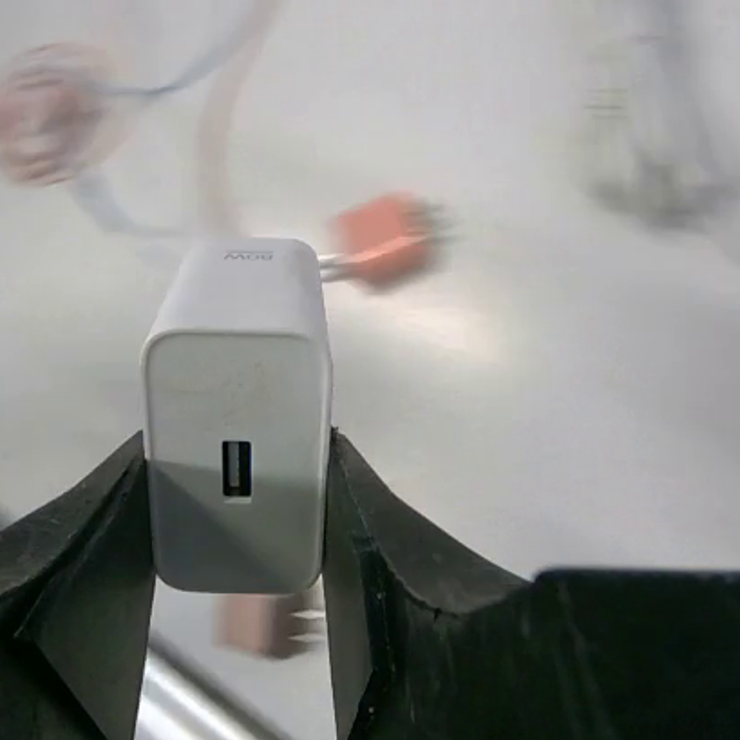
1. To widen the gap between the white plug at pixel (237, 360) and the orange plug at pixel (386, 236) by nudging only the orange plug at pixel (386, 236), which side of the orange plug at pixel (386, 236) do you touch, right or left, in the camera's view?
left
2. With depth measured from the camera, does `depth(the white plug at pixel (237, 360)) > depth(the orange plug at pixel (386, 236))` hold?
no
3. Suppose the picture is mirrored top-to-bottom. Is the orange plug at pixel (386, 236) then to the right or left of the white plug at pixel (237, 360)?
right
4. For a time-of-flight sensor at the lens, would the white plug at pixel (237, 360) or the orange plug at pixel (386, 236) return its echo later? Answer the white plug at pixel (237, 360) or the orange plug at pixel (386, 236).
the orange plug
